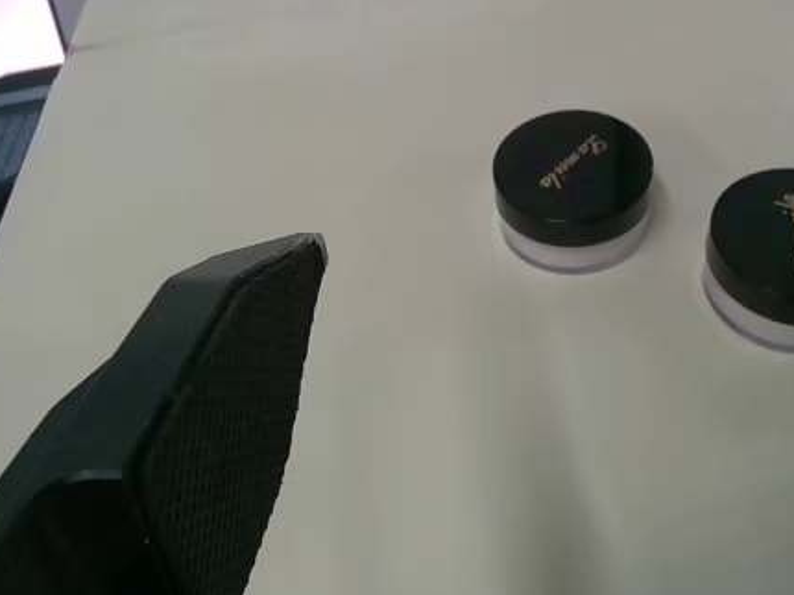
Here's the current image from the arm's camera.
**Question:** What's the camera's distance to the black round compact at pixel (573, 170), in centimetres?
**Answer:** 23.2 cm

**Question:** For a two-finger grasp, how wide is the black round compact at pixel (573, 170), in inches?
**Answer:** 1.8 in

